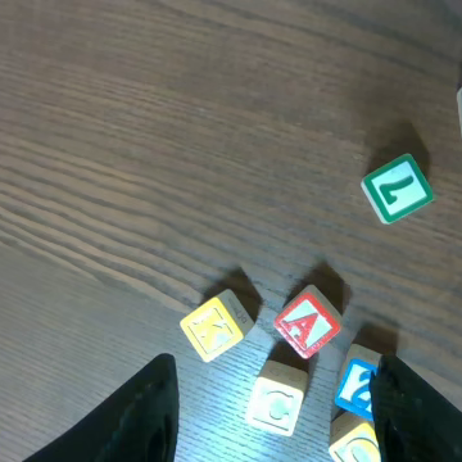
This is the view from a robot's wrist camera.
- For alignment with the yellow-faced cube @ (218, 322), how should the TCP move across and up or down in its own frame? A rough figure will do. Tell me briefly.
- Move the gripper 3 cm left and 9 cm down.
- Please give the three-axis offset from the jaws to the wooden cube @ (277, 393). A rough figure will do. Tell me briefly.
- Shift 0 cm right, 12 cm down and 11 cm forward.
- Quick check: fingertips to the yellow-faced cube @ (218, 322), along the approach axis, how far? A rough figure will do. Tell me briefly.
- Around 13 cm to go.
